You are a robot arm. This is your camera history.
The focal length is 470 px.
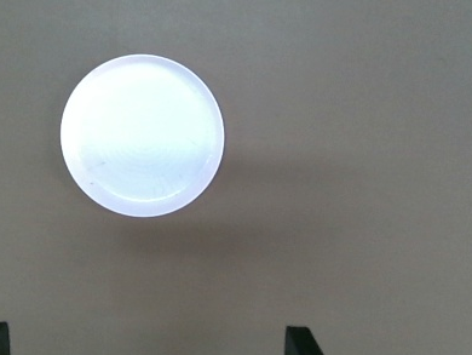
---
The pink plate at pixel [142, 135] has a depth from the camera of 533 millimetres.
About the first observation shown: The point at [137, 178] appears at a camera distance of 544 millimetres.
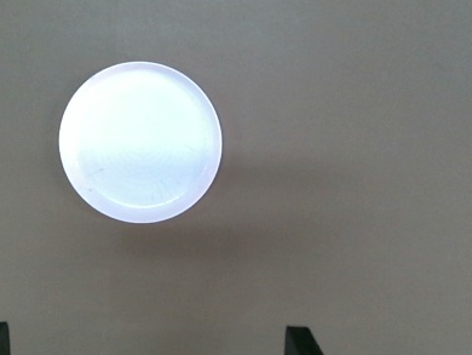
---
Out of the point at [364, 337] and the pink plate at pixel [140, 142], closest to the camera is the pink plate at pixel [140, 142].
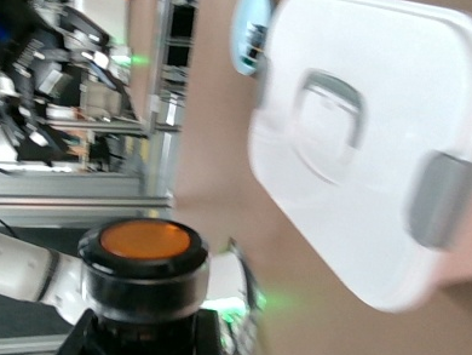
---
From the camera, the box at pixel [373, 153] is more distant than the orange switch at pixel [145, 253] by 261 millimetres.
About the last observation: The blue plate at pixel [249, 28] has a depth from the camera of 986 millimetres.
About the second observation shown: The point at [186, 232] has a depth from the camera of 568 millimetres.
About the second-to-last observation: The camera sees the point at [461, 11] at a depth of 547 millimetres.
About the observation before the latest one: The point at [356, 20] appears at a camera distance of 537 millimetres.
